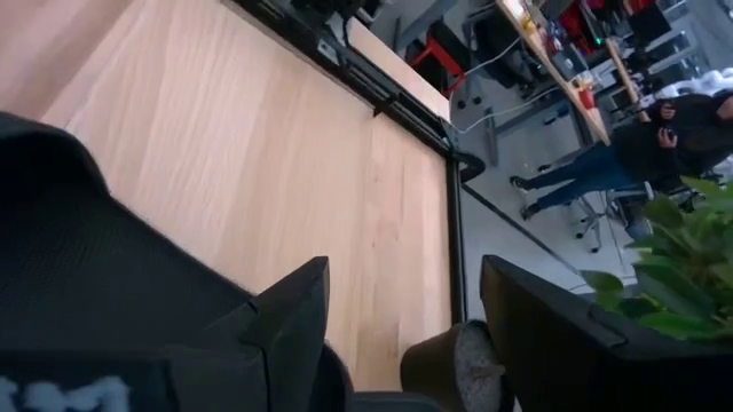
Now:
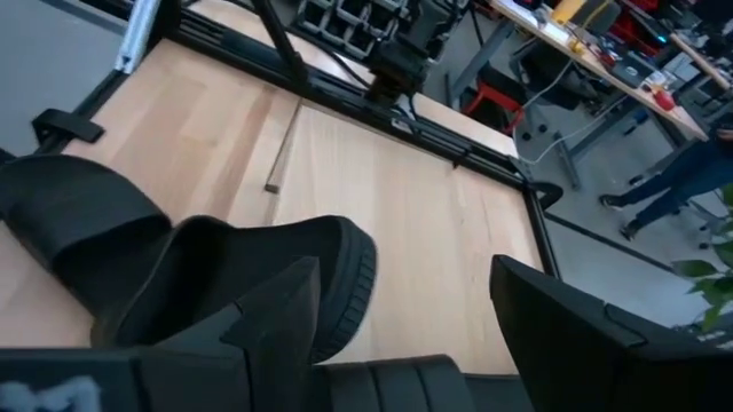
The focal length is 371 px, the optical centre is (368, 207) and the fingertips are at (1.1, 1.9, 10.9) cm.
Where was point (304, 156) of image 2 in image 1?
[153, 43]
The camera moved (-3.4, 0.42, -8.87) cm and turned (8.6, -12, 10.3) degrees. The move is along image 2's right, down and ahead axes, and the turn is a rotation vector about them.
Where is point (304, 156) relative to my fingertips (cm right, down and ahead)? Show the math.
In image 1: (153, 43)
Lens distortion: small
Corrected for the turn = (153, 43) rotated by (-8.6, 12, -10.3) degrees = (236, 146)
Parallax in x = 236 - 304 = -68 px
Pixels from centre = 236 - 368 = -132 px
Depth = (focal length * move right - pixels from centre * move ahead) / parallax = (371 * (-3.4) - (-132) * (-8.87)) / (-68) = (-1261.4 - 1170.84) / (-68) = -2432.24 / (-68) = 35.8 cm
Right of the camera = (x - centre x) * depth / focal length = (304 - 368) * 35.8 / 371 = -6.2 cm
Down from the camera = (y - centre y) * depth / focal length = (156 - 207) * 35.8 / 371 = -4.9 cm
From the fingertips = (right, down, depth) - fingertips = (-6.2, -4.9, 35.8) - (1.1, 1.9, 10.9) = (-7.3, -6.8, 24.9) cm
If I closed now, would that point be between the fingertips? no
